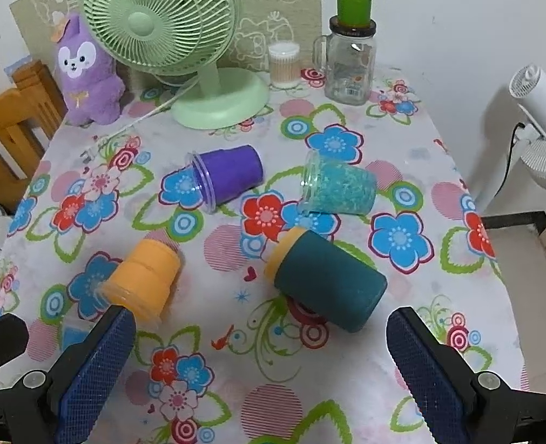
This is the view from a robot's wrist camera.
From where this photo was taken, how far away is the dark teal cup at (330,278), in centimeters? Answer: 29.8 centimeters
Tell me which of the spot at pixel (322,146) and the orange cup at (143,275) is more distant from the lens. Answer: The spot at pixel (322,146)
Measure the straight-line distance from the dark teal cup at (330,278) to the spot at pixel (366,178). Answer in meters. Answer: 0.130 meters
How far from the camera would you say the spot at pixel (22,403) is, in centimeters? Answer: 5.5 centimeters
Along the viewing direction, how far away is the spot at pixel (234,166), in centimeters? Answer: 38.5 centimeters
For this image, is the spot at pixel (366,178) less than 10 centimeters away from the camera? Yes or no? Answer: No
